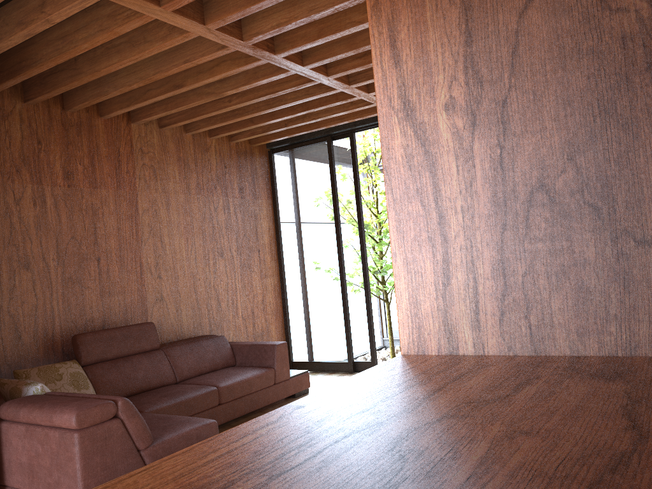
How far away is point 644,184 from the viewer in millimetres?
660

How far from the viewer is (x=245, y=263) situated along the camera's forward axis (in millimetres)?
5361

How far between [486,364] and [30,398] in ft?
8.46

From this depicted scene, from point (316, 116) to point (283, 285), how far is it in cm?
181

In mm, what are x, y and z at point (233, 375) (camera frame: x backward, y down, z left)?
(-4082, 927, 737)

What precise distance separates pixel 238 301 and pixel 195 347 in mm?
950

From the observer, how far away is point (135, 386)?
376 centimetres

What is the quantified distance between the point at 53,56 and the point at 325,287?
3.18 m

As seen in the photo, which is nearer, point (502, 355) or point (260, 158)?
point (502, 355)

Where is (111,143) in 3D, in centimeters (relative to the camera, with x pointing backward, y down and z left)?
(-423, -78, 168)

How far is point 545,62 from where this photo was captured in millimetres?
715

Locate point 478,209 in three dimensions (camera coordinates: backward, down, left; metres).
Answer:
(-0.77, -0.05, -0.19)

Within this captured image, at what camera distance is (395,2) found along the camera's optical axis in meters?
0.82

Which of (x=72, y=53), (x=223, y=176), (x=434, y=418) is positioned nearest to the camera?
(x=434, y=418)

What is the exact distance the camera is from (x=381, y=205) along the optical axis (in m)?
6.25

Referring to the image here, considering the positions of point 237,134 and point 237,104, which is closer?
point 237,104

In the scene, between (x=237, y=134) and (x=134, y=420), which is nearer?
(x=134, y=420)

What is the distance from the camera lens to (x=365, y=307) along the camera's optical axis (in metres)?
5.32

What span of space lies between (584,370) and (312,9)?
257 cm

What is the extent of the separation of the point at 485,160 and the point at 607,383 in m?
0.33

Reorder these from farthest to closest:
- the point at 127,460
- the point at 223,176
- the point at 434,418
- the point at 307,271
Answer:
1. the point at 307,271
2. the point at 223,176
3. the point at 127,460
4. the point at 434,418

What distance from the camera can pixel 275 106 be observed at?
435 cm

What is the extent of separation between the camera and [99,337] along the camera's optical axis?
3.75 m
